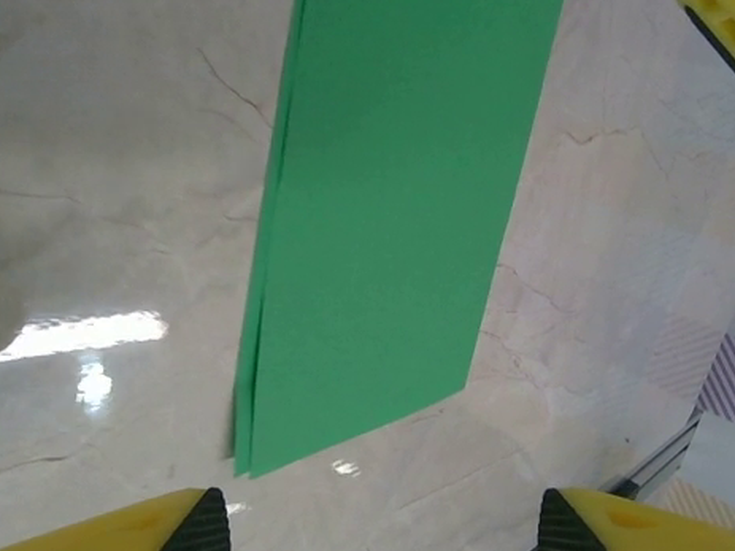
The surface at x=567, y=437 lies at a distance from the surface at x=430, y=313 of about 194 mm.
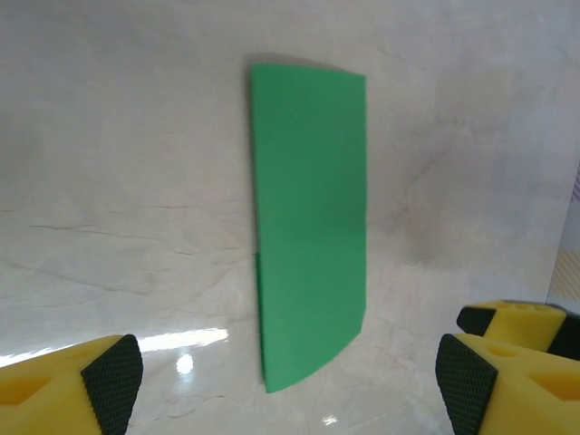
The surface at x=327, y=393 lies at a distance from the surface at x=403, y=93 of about 232 mm.
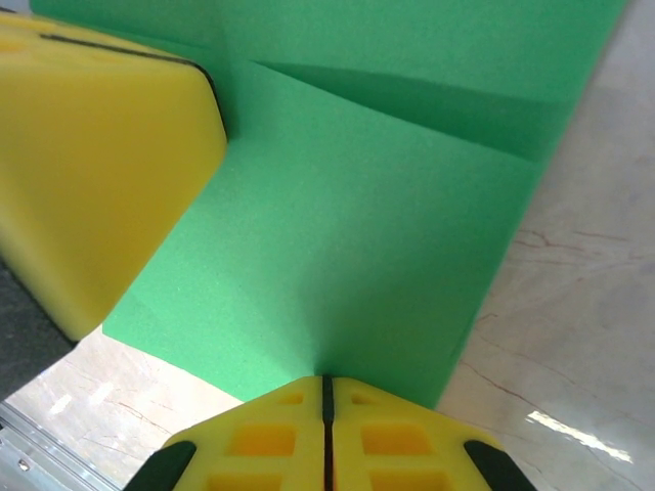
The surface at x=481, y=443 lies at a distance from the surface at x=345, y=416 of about 22 mm.
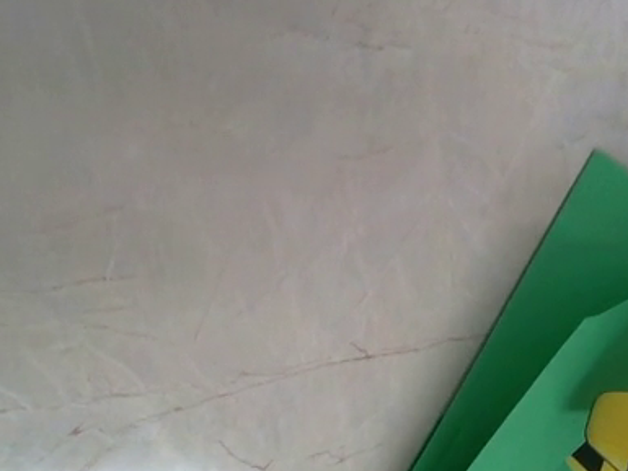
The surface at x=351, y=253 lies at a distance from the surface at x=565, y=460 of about 106 mm.
